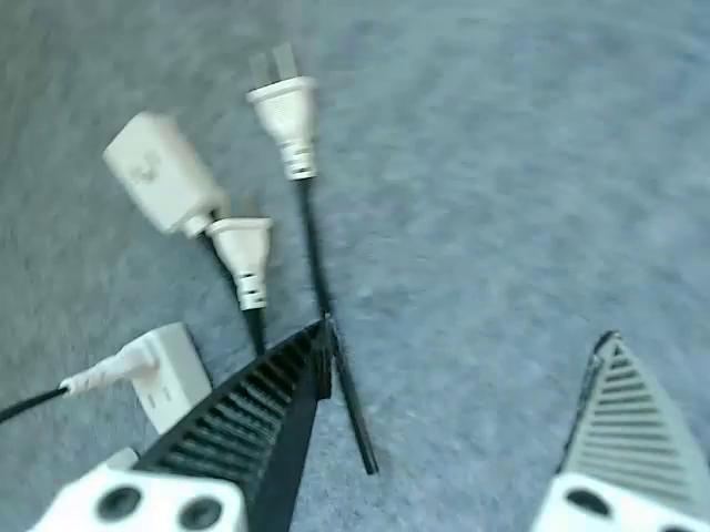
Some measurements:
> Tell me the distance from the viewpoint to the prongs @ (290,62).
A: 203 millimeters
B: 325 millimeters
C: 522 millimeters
A
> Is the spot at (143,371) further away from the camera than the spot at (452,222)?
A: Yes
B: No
A
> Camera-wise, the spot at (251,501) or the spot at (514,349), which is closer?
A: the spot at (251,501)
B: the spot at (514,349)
A
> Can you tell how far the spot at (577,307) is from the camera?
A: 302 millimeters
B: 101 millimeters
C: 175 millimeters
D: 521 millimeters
C
